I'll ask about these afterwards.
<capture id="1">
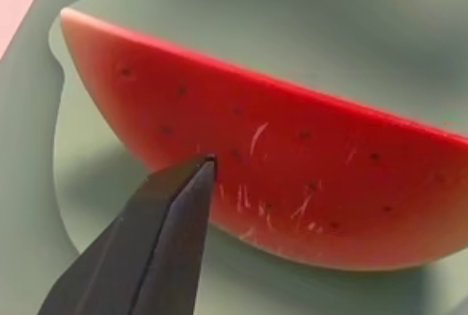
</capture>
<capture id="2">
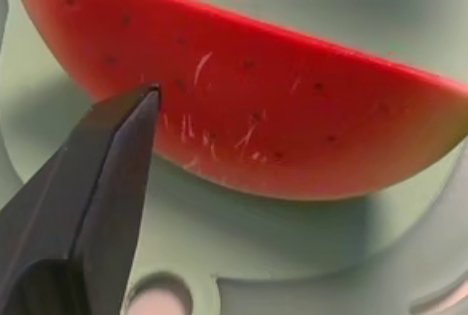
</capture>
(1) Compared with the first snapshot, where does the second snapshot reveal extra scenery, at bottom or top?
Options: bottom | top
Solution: bottom
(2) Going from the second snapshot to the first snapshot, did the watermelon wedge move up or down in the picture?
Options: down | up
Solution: down
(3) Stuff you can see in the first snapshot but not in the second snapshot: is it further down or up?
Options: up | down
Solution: up
